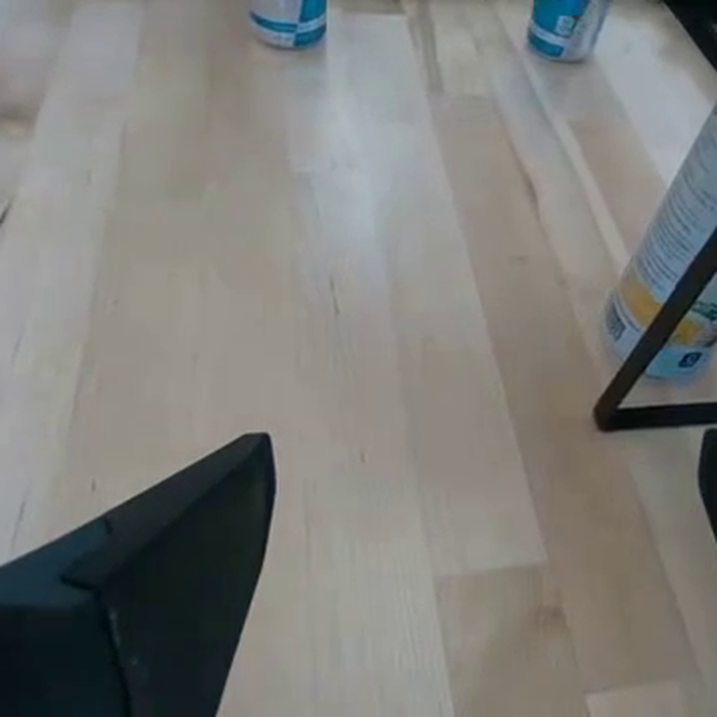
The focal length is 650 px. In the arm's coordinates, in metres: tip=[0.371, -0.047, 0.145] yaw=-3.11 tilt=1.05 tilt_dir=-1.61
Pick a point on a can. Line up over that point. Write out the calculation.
Can: pixel (295, 32)
Where the gripper would land: (397, 678)
Offset right in the picture ~ -0.081 m
Offset up in the picture ~ 0.389 m
Picture right, in the arm's axes = (cos(yaw), sin(yaw)) = (cos(-3.11), sin(-3.11)) = (-1.000, -0.032)
Picture up, in the arm's axes = (-sin(yaw), cos(yaw)) = (0.032, -1.000)
Move = offset right * picture right + offset up * picture up = -0.081 * (-1.000, -0.032) + 0.389 * (0.032, -1.000) = (0.093, -0.386) m
Target = tip + move = (0.371, -0.047) + (0.093, -0.386) = (0.464, -0.433) m
Distance to move = sqrt(0.093**2 + (-0.386)**2) = 0.397 m
Already lined up (within 0.02 m)? 0.397 >= 0.02, so no
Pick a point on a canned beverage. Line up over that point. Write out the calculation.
Canned beverage: pixel (556, 32)
Where the gripper would land: (397, 678)
Offset right in the picture ~ 0.101 m
Offset up in the picture ~ 0.418 m
Picture right, in the arm's axes = (cos(yaw), sin(yaw)) = (cos(-3.11), sin(-3.11)) = (-1.000, -0.032)
Picture up, in the arm's axes = (-sin(yaw), cos(yaw)) = (0.032, -1.000)
Move = offset right * picture right + offset up * picture up = 0.101 * (-1.000, -0.032) + 0.418 * (0.032, -1.000) = (-0.088, -0.421) m
Target = tip + move = (0.371, -0.047) + (-0.088, -0.421) = (0.283, -0.468) m
Distance to move = sqrt((-0.088)**2 + (-0.421)**2) = 0.430 m
Already lined up (within 0.02 m)? 0.430 >= 0.02, so no
